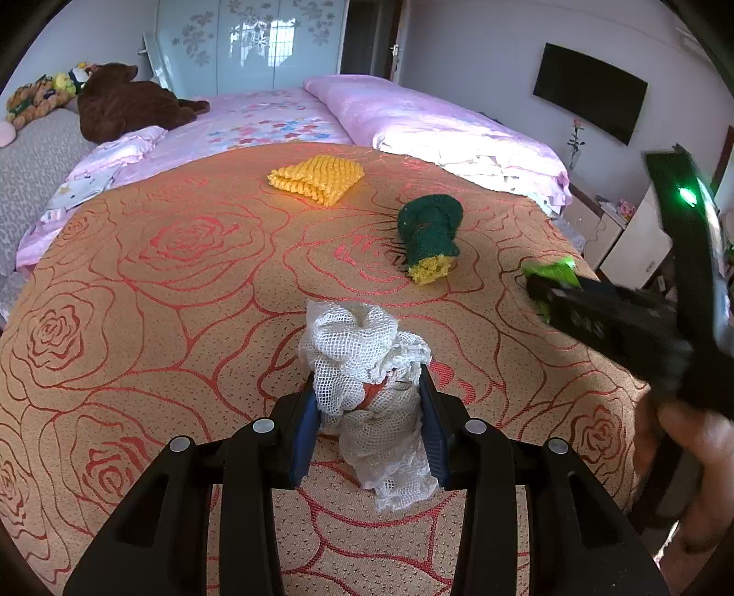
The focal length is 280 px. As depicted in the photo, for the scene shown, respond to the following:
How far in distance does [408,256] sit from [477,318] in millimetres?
60

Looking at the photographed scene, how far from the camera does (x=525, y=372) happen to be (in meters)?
0.149

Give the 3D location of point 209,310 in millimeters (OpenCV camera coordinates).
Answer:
(-90, 3, 144)

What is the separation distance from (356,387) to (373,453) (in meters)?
0.026

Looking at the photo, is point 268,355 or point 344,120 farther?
point 344,120

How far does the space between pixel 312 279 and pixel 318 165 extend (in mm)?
135

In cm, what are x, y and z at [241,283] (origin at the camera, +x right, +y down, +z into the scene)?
(-7.7, -1.3, 16.0)

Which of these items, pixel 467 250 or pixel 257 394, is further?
pixel 467 250

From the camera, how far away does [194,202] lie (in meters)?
0.213

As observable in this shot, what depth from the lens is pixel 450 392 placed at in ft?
0.443

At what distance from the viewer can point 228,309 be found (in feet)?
0.482

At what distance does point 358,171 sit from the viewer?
257 mm

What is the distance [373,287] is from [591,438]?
0.576ft

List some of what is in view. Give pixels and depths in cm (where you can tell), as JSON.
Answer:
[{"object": "crumpled white mesh net", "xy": [367, 367]}, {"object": "rose-pattern bedspread", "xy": [161, 284], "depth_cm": 14.9}]

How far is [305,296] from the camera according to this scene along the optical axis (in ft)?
0.529

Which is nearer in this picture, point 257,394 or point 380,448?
point 380,448

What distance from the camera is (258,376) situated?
12.6 cm

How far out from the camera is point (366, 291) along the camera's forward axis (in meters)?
0.171
